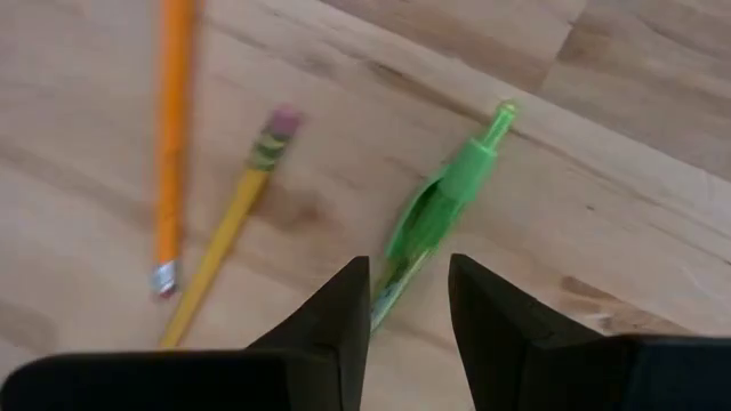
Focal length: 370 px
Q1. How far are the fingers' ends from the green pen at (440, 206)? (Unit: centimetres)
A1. Approx. 2.1 centimetres

